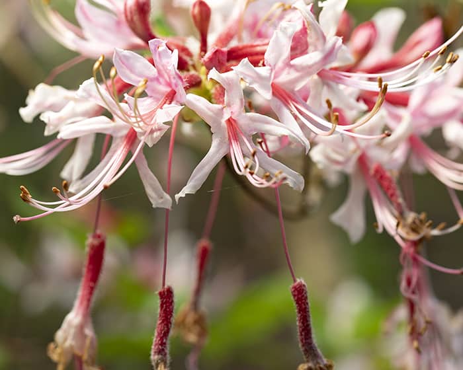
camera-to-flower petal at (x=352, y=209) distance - 263 mm
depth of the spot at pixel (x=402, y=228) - 246 mm
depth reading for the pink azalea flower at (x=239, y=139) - 218 mm
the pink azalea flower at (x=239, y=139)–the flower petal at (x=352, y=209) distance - 55 mm
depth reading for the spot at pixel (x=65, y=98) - 236 mm
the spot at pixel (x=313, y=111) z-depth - 222 mm
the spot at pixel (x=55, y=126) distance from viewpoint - 232 mm
